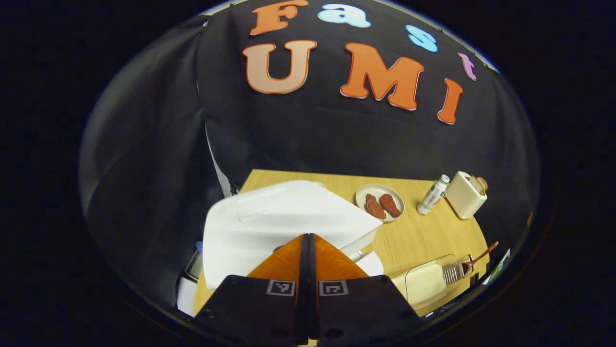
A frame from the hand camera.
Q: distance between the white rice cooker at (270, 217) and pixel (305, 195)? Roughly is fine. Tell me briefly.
Estimated: 8 centimeters.

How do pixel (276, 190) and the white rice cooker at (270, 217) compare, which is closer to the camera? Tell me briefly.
The white rice cooker at (270, 217), I think.

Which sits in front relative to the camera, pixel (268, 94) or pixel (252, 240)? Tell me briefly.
Pixel (252, 240) sits closer.

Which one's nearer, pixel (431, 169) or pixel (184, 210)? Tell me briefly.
Pixel (184, 210) is in front.

